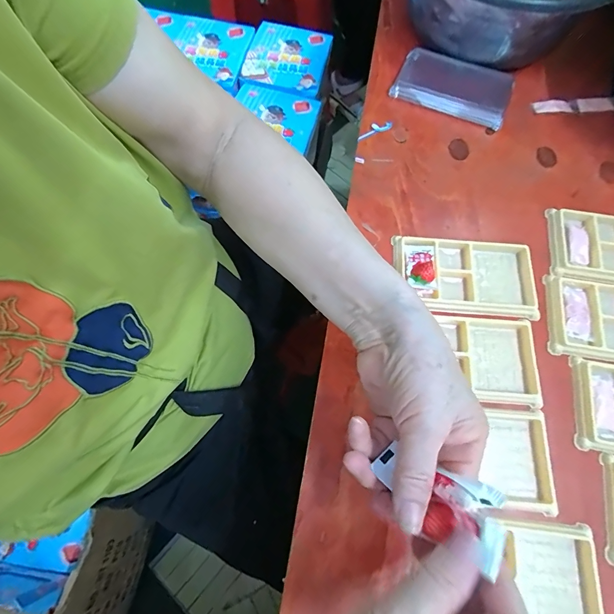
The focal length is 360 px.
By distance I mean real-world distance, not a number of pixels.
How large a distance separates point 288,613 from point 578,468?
10.29 inches

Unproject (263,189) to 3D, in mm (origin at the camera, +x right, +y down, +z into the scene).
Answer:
(-34, -91, 279)

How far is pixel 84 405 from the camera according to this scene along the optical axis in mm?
227

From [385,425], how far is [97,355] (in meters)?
0.195

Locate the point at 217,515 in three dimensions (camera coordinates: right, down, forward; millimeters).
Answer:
(-111, 259, 446)

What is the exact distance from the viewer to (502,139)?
0.427m

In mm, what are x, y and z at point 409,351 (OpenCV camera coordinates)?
(63, 27, 219)

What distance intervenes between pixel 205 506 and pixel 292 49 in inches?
30.12

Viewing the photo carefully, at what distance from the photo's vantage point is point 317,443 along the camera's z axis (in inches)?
12.19

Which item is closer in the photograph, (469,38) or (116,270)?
(116,270)

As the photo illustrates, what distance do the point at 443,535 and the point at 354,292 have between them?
0.154 metres

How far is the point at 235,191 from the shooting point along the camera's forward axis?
0.290 m

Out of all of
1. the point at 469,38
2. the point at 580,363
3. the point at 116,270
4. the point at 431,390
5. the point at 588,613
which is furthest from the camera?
the point at 469,38

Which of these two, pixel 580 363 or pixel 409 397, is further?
pixel 580 363

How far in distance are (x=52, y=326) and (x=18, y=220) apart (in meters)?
0.058

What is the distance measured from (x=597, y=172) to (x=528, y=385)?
10.75 inches

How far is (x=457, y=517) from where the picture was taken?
200 mm

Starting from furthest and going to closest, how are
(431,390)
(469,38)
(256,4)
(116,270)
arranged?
(256,4)
(469,38)
(116,270)
(431,390)

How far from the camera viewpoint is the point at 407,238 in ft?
1.183

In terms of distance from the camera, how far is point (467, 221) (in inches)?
15.07

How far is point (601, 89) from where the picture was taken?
0.437 metres

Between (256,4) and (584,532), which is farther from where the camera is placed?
(256,4)

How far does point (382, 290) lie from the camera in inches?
9.45
